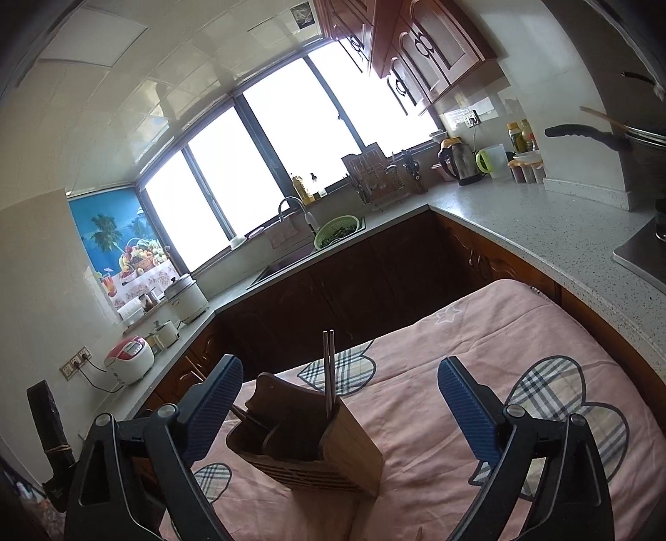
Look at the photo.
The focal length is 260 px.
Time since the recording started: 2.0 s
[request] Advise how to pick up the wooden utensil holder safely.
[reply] Grip its sides and keep it upright.
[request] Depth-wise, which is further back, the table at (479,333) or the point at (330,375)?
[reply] the table
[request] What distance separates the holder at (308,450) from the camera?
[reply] 0.23 metres
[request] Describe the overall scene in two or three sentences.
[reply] This is a tilted view of a kitchen with dark wooden cabinets, a long speckled counter and a row of bright windows above the sink. In the foreground, a wooden utensil holder stands on a pink cloth decorated with plaid shapes, between two dark gripper arms with blue pads. Small appliances, including a rice cooker and a kettle, sit along the counter.
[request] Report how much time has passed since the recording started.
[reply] 2.0 s have passed since the recording started.
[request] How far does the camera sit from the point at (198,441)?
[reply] 0.07 metres
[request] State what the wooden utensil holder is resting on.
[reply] The pink cloth.
